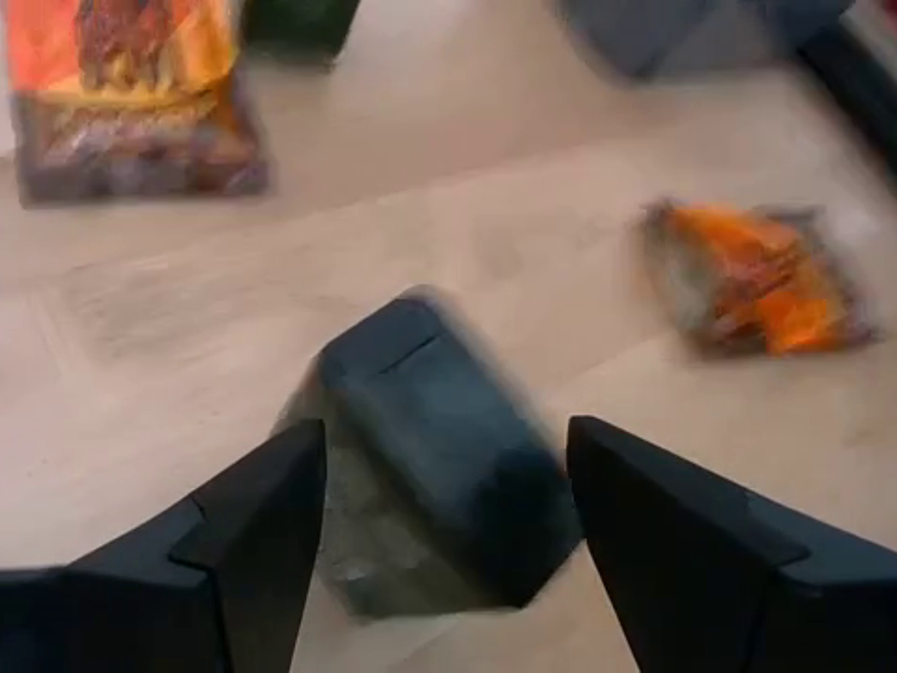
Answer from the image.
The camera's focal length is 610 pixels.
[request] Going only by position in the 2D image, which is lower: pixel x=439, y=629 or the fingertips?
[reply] In the 2D image, pixel x=439, y=629 appears lower than the fingertips.
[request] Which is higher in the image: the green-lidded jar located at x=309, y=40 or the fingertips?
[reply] In the image, the green-lidded jar located at x=309, y=40 appears higher than the fingertips.
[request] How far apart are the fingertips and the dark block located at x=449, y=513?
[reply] Looks like 12 mm.
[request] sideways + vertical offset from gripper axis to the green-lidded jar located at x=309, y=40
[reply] Shift 39 mm left and 86 mm up.
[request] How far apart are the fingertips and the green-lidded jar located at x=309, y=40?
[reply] Looks like 188 mm.
